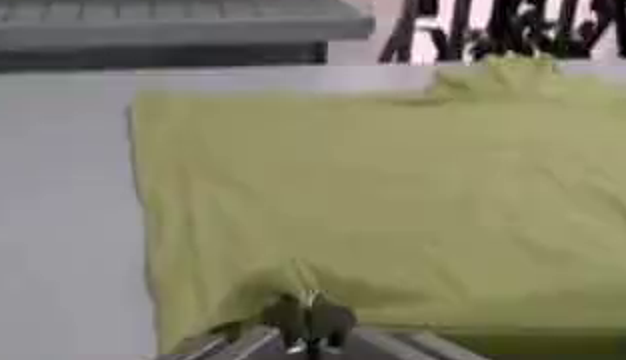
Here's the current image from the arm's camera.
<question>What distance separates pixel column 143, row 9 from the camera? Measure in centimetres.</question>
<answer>109.0 cm</answer>
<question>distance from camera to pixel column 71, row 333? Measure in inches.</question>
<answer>11.0 in</answer>
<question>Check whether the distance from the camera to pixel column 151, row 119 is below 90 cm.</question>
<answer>yes</answer>
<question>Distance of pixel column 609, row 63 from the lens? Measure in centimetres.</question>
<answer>72.0 cm</answer>
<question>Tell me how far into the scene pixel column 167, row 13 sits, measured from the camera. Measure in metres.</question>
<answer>1.075 m</answer>
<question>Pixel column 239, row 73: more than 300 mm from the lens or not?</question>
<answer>yes</answer>
